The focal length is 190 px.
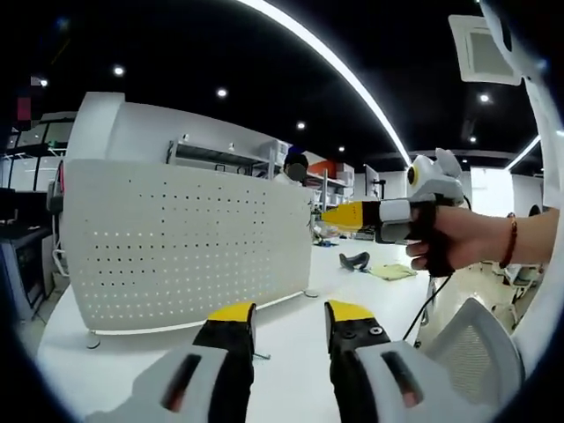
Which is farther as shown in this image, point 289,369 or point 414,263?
point 289,369

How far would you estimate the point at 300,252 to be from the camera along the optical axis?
1.992 feet

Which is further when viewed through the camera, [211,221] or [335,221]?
[211,221]

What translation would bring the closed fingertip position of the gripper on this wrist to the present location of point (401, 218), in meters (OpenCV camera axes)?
(0.113, -0.048, 0.032)

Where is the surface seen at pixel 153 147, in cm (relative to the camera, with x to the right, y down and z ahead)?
(-190.9, -98.0, 204.1)

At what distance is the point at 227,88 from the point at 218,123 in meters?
0.671

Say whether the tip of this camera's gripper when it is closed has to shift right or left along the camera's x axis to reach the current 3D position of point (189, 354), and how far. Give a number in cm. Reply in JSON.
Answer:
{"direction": "left", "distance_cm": 3.6}

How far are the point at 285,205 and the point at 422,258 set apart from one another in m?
0.418

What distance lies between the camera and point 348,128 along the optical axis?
12.242 feet

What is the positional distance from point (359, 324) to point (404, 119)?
412.0 cm

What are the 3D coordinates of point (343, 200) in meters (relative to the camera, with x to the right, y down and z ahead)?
(1.479, -0.406, 4.734)

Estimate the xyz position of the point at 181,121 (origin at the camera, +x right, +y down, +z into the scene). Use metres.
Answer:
(-1.648, -1.489, 2.316)

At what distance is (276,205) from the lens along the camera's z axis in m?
0.524

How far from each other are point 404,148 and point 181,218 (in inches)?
187.32

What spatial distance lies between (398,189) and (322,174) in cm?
254.2

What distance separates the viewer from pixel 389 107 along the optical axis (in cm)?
257.3

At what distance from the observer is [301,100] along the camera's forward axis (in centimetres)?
283.5

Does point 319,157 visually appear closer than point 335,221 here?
No

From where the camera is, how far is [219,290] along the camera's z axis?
0.413 metres

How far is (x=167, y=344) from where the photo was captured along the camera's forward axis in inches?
10.30

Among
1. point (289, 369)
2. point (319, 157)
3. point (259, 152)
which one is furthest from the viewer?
point (319, 157)

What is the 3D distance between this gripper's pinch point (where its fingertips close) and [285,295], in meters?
0.497

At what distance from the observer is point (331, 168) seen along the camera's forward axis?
5.077 m

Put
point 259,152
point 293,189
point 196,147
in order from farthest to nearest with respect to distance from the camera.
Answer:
point 259,152, point 196,147, point 293,189

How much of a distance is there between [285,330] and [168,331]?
0.287 m

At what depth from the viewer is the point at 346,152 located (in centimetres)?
510.6

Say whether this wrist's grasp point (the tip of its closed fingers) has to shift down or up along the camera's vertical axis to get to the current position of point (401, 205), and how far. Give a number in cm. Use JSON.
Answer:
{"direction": "up", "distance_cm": 6.0}
